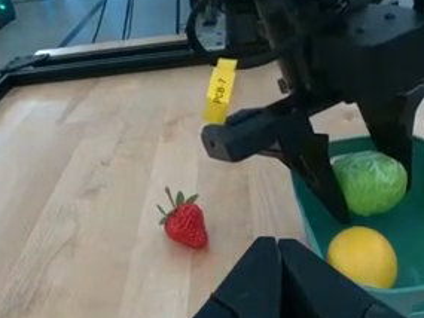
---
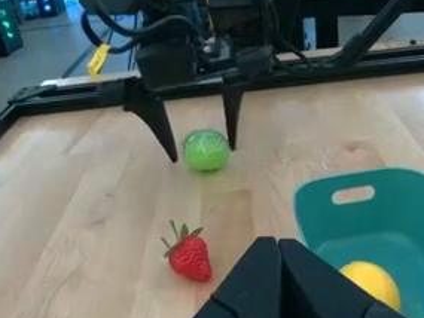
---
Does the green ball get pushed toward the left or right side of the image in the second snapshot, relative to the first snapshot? left
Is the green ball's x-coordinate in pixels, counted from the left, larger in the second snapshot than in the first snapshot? no
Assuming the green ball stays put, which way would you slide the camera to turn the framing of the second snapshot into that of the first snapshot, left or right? left
